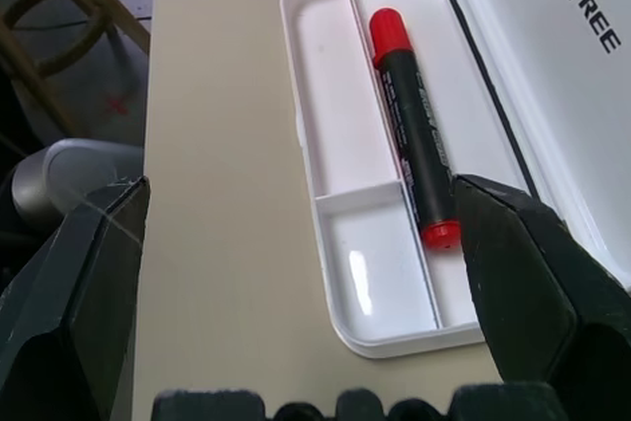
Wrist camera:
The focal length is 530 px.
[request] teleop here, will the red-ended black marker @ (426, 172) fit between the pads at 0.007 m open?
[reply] no
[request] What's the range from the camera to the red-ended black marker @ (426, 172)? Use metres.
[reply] 0.208 m
